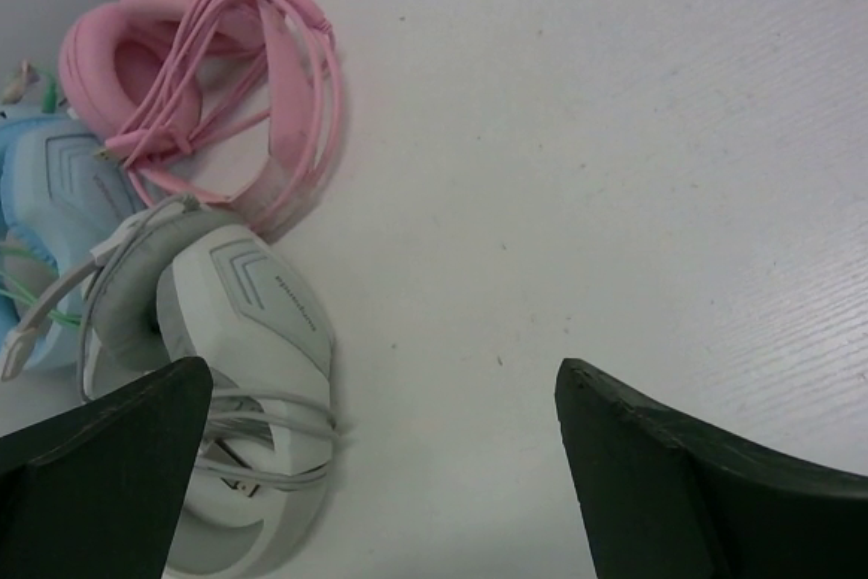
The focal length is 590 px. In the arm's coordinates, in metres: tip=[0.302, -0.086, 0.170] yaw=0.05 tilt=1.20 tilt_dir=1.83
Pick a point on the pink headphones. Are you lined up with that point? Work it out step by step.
Pink headphones: pixel (187, 8)
Spot straight below the gripper: (552, 415)
Error right in the image ≈ -0.187 m
Error up in the image ≈ 0.255 m
Image right, in the arm's axes = (cos(yaw), sin(yaw)) = (cos(0.05), sin(0.05)) = (0.999, 0.050)
Image up, in the arm's axes = (-sin(yaw), cos(yaw)) = (-0.050, 0.999)
Move = error right * image right + error up * image up = -0.187 * (0.999, 0.050) + 0.255 * (-0.050, 0.999) = (-0.200, 0.245) m
Target = tip + move = (0.302, -0.086) + (-0.200, 0.245) = (0.102, 0.159) m
Length of the move = sqrt((-0.200)^2 + 0.245^2) = 0.316 m
Lined up (within 0.02 m)? 0.316 >= 0.02, so no
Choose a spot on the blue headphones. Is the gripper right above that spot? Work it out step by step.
Blue headphones: pixel (32, 182)
Spot straight below the gripper: (552, 415)
Error right in the image ≈ -0.318 m
Error up in the image ≈ 0.164 m
Image right, in the arm's axes = (cos(yaw), sin(yaw)) = (cos(0.05), sin(0.05)) = (0.999, 0.050)
Image up, in the arm's axes = (-sin(yaw), cos(yaw)) = (-0.050, 0.999)
Move = error right * image right + error up * image up = -0.318 * (0.999, 0.050) + 0.164 * (-0.050, 0.999) = (-0.326, 0.148) m
Target = tip + move = (0.302, -0.086) + (-0.326, 0.148) = (-0.024, 0.062) m
Length of the move = sqrt((-0.326)^2 + 0.148^2) = 0.358 m
Lined up (within 0.02 m)? 0.358 >= 0.02, so no
